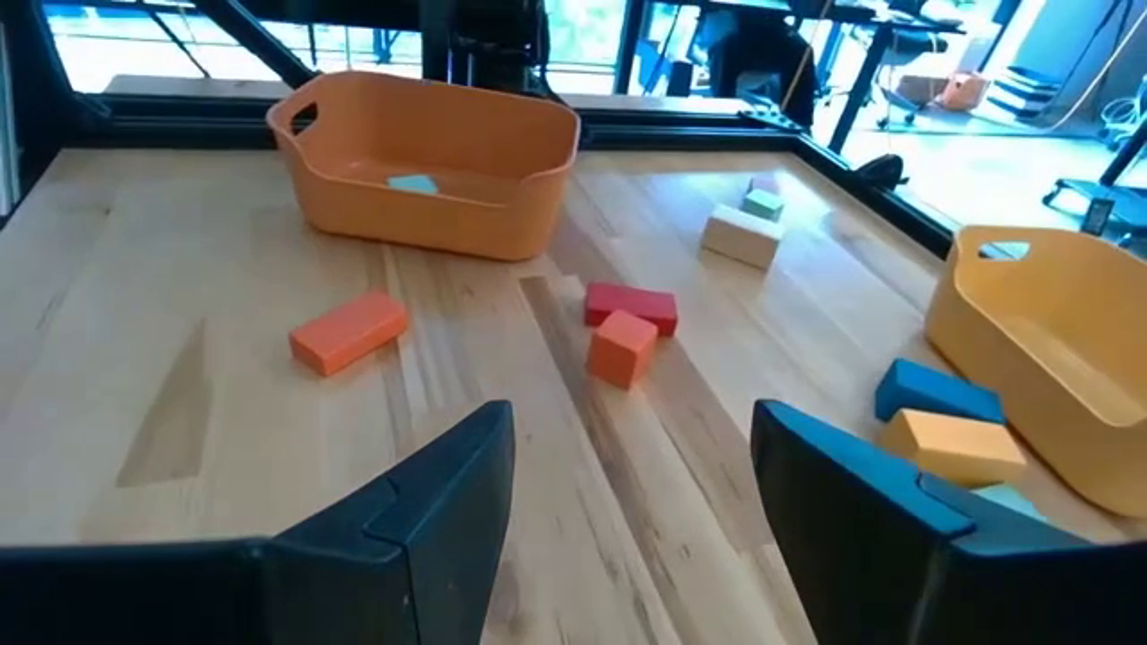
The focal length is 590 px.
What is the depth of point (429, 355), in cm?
34.0
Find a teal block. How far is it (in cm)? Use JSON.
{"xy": [762, 205], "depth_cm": 50.9}
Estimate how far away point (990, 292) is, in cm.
44.7
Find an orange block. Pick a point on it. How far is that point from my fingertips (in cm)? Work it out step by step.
Where the fingertips would meet: pixel (641, 423), depth ≈ 10.9 cm
Orange block: pixel (355, 328), depth ≈ 32.6 cm
Ahead = object depth − fingertip depth = 32.6 − 10.9 = 21.7 cm
Right of the fingertips ≈ -13.9 cm
Down from the fingertips ≈ -1.6 cm
Total distance = √(ahead² + right² + down²) = √(21.7² + (-13.9)² + (-1.6)²) = 25.8 cm
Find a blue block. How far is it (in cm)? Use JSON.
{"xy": [918, 387], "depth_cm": 34.0}
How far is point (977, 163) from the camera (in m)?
3.437
